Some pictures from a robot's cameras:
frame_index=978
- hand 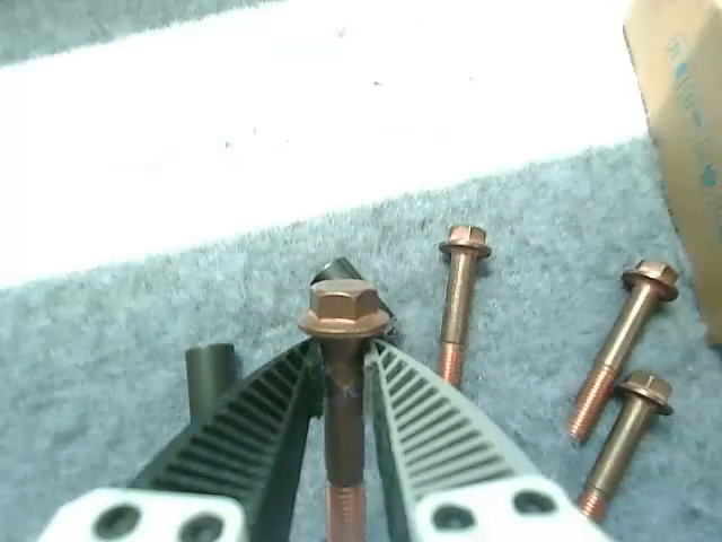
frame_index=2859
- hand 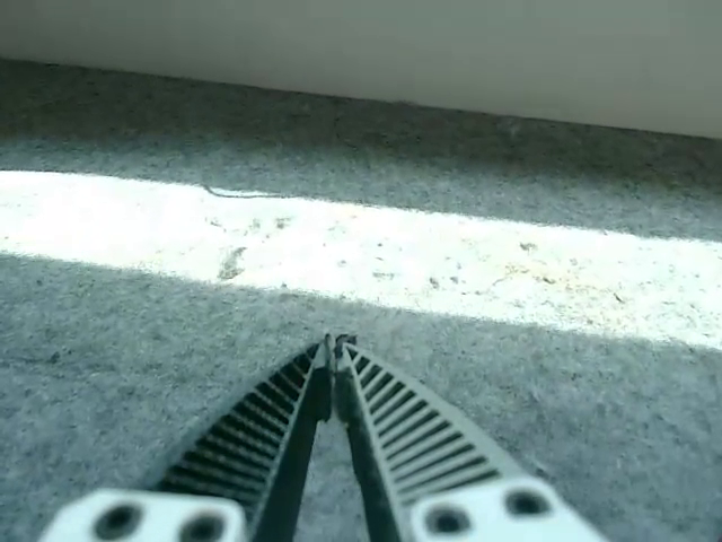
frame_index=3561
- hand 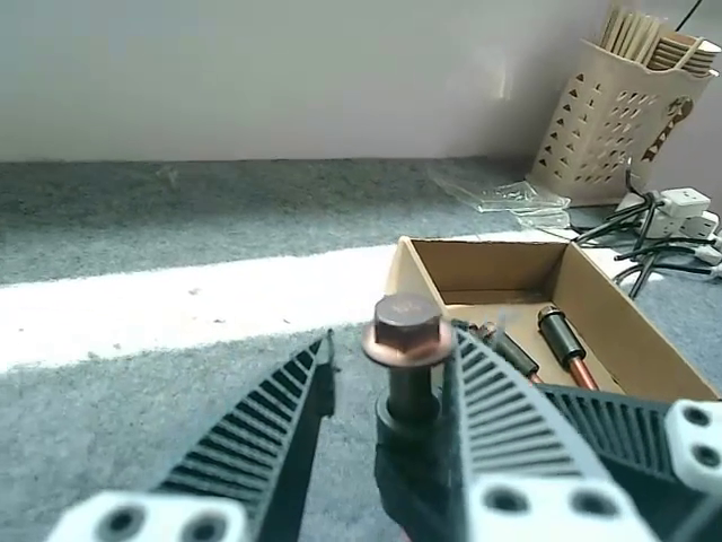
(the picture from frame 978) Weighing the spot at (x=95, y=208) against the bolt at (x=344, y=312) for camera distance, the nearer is the bolt at (x=344, y=312).
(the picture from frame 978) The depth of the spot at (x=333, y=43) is 0.234 m.
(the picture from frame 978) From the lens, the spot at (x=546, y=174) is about 0.219 m away.
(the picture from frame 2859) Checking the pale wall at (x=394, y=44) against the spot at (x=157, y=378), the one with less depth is the spot at (x=157, y=378).
